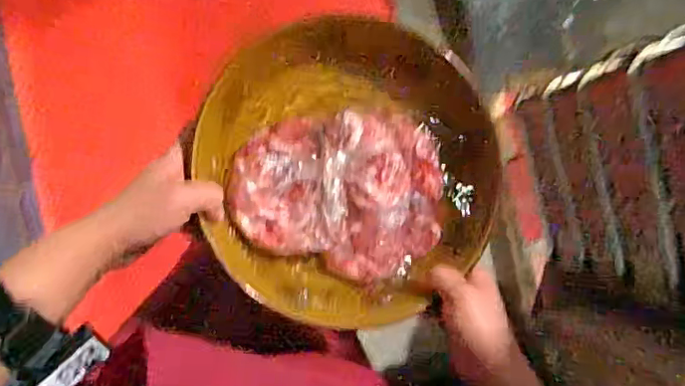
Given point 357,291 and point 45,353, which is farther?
point 357,291

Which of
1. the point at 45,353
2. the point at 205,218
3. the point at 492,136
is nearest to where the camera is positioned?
the point at 45,353

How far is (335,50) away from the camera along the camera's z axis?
0.516 meters

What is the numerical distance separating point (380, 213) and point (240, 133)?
0.465ft

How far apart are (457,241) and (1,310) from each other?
34.6cm

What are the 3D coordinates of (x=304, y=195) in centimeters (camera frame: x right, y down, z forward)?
(-3.3, 0.2, 48.8)

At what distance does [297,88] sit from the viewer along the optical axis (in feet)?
1.688

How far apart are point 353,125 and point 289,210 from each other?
0.092m

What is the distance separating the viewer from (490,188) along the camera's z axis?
492 mm

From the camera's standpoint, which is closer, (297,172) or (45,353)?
(45,353)

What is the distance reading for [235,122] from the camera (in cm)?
49.3

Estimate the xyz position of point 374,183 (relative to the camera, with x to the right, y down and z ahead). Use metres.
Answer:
(0.027, -0.008, 0.475)

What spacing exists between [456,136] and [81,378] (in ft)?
1.172

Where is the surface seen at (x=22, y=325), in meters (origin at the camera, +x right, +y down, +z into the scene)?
(-0.212, 0.088, 0.375)

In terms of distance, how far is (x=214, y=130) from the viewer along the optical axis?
48.1 centimetres

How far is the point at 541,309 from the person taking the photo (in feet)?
1.422

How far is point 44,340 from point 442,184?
0.334 metres

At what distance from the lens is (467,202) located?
0.495 m

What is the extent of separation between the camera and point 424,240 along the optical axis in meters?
0.497

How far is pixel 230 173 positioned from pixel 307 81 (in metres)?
0.111

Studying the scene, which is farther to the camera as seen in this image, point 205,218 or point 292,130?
point 292,130

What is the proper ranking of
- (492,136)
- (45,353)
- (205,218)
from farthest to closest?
(492,136)
(205,218)
(45,353)

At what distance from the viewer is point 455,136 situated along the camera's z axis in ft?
1.653
